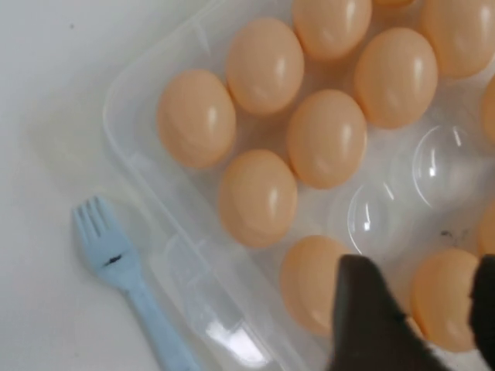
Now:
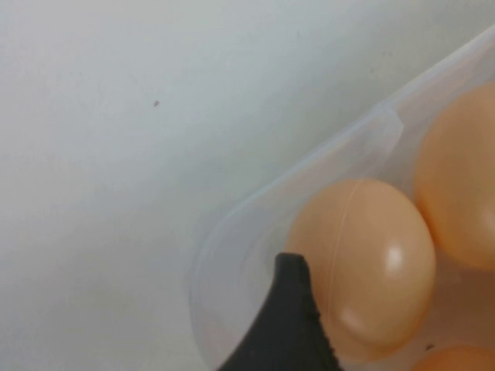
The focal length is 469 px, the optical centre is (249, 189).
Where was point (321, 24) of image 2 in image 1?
out of view
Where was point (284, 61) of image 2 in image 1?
out of view
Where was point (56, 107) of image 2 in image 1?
[9, 28]
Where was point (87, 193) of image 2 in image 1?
[41, 87]
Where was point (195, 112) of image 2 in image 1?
[112, 27]
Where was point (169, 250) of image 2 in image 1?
[104, 121]
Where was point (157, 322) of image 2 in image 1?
[100, 167]
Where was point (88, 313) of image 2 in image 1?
[51, 166]
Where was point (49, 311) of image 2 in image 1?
[23, 167]
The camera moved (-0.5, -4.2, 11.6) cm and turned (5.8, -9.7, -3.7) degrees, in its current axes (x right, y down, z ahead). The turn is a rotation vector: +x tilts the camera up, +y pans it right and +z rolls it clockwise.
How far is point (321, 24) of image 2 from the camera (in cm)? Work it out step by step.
In image 1: out of view, so can't triangulate
Depth by eye ≈ 19.7 cm
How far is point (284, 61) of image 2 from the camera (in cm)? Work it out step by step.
In image 1: out of view, so can't triangulate
Depth by eye ≈ 19.8 cm
